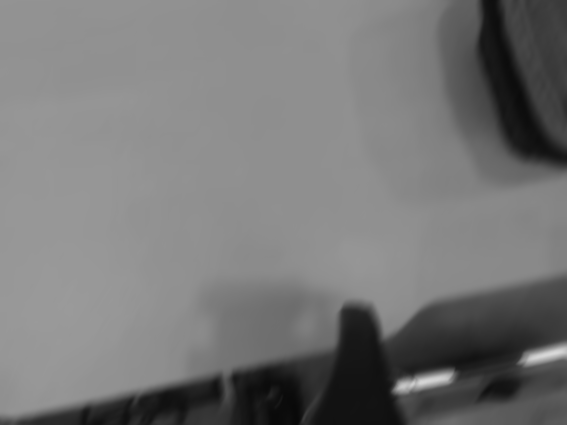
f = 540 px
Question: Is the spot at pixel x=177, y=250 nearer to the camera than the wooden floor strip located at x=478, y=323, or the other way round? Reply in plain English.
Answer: Weighing the wooden floor strip located at x=478, y=323 against the spot at pixel x=177, y=250 for camera distance, the nearer is the spot at pixel x=177, y=250.

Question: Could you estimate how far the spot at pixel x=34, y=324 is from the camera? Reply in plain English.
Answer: The z-distance from the camera to the spot at pixel x=34, y=324 is 541 mm.

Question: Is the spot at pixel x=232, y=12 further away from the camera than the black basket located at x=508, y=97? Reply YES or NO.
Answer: YES.

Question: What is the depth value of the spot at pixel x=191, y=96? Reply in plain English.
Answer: Seen from the camera, the spot at pixel x=191, y=96 lies at a depth of 564 mm.

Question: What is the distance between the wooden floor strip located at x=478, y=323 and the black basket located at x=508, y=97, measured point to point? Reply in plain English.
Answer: From the wooden floor strip located at x=478, y=323 to the black basket located at x=508, y=97 it is 1089 mm.

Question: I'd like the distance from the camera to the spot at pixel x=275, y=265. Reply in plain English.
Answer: From the lens, the spot at pixel x=275, y=265 is about 546 mm away.

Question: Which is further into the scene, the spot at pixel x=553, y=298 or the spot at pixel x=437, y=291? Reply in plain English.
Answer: Ranking the spot at pixel x=553, y=298 and the spot at pixel x=437, y=291 by depth, the farther comes out as the spot at pixel x=553, y=298.

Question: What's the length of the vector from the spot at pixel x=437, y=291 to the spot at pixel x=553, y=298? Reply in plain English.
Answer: The straight-line distance between the spot at pixel x=437, y=291 and the spot at pixel x=553, y=298 is 1070 mm.

